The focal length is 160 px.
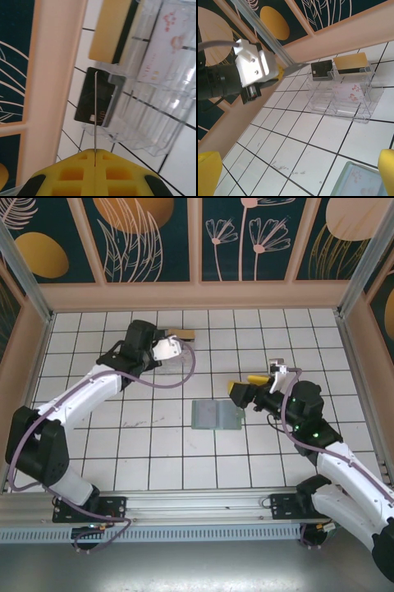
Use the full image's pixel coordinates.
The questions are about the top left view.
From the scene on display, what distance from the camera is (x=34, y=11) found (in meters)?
0.351

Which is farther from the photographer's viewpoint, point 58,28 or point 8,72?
point 58,28

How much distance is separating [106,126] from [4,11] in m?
0.305

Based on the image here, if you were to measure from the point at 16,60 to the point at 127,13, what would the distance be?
0.285 metres

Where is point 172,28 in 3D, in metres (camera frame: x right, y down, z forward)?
(0.087, -0.080, 0.189)

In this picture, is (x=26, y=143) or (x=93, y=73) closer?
(x=93, y=73)

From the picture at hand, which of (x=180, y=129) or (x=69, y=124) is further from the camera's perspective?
(x=69, y=124)

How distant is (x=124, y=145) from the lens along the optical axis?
31.8 cm

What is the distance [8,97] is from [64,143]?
209mm

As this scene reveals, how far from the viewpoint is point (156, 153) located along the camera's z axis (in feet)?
0.879

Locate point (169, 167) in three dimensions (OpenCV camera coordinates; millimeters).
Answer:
(112, 109, 253)

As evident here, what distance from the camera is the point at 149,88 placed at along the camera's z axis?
0.272 m

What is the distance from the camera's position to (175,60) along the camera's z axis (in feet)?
0.706

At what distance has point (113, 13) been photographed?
0.189m

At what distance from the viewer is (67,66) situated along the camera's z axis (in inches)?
17.82

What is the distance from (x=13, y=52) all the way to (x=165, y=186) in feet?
1.294

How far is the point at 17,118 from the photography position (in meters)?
0.431
